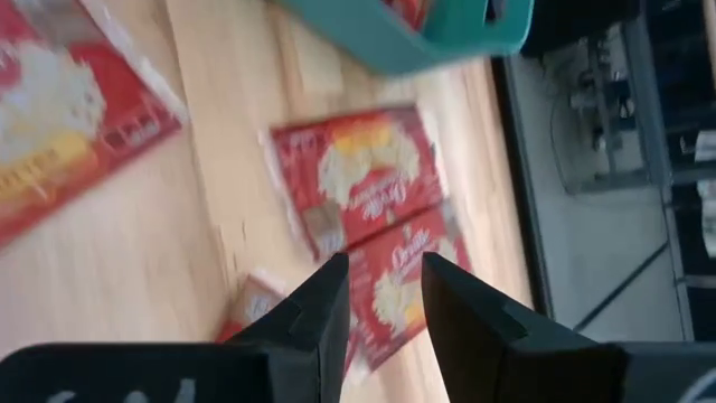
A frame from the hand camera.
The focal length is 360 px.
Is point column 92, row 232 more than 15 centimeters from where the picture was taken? Yes.
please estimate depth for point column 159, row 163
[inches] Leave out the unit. 8.9
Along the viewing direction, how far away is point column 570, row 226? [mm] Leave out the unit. 2513
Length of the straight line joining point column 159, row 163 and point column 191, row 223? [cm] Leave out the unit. 4.2
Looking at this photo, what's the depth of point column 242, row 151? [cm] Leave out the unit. 25.8
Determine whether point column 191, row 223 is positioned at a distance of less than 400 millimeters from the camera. Yes.
